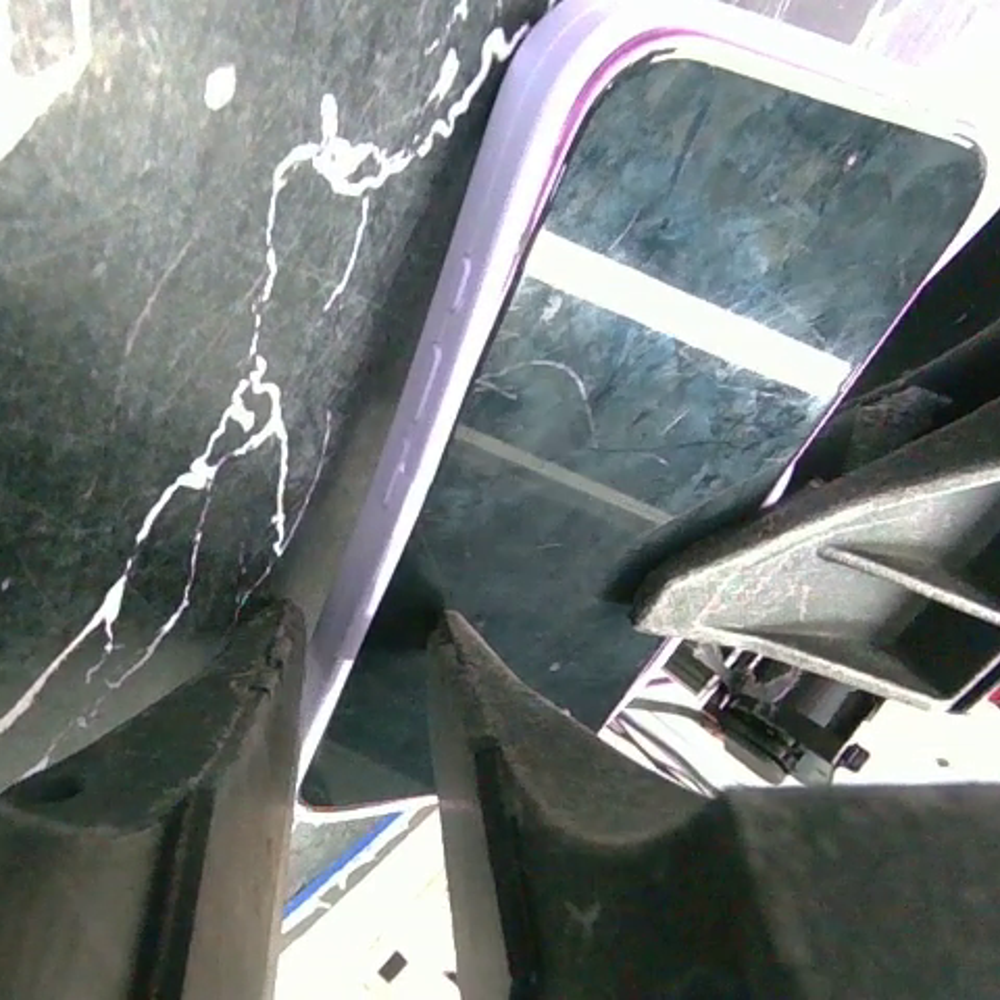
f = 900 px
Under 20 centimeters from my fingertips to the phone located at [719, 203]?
Yes.

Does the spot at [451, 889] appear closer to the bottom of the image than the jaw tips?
Yes.

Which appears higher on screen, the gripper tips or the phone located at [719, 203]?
The phone located at [719, 203].

